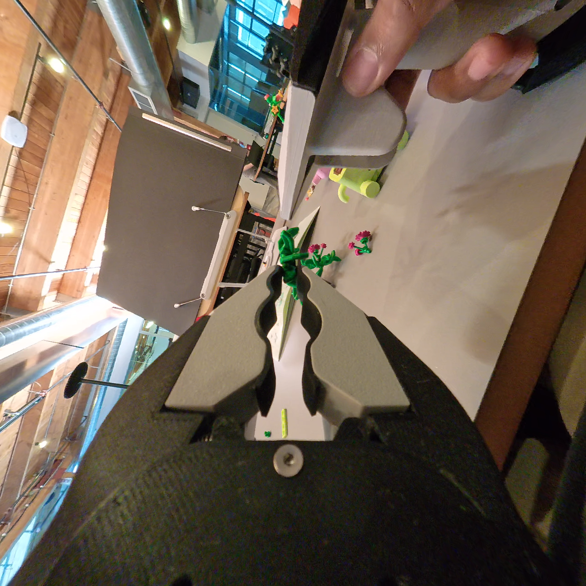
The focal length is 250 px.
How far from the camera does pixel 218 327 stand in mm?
90

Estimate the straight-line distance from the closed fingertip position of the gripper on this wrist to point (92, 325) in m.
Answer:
5.92

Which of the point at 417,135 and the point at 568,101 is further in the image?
the point at 417,135

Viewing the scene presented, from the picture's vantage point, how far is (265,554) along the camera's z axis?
0.04m

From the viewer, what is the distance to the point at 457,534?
1.62 inches

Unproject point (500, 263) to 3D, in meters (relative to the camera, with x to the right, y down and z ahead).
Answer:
(0.105, -0.015, 0.124)

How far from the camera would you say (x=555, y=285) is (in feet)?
0.36

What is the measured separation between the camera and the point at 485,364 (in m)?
0.12

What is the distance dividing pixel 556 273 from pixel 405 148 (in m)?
0.18

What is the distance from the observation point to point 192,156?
1.730 feet

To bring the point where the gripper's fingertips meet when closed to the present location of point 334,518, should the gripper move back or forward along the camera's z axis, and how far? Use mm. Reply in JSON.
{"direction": "back", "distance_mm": 110}

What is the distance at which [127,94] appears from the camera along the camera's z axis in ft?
14.87

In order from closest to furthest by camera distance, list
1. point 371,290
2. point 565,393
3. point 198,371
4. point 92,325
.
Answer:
point 198,371, point 565,393, point 371,290, point 92,325

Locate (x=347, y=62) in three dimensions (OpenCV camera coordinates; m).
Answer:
(0.025, -0.107, 0.114)

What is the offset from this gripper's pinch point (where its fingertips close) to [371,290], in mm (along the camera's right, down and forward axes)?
(69, 12, 64)

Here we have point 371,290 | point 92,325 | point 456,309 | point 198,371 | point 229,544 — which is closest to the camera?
point 229,544

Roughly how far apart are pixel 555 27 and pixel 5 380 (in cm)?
452.4

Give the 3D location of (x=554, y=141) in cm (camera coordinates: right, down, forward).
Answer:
(12.6, -7.3, 11.8)

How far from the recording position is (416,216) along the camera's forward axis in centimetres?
19.1

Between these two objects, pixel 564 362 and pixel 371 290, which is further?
pixel 371 290

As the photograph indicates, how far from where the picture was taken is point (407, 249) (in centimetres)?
19.0

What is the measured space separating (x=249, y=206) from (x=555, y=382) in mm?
2174

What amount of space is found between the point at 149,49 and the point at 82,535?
5424 mm

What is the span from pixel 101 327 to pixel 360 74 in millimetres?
5973

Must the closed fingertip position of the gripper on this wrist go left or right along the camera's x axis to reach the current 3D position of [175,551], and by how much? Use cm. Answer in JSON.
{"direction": "left", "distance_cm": 1.9}

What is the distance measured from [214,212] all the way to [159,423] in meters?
0.55

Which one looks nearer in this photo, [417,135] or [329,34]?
[329,34]
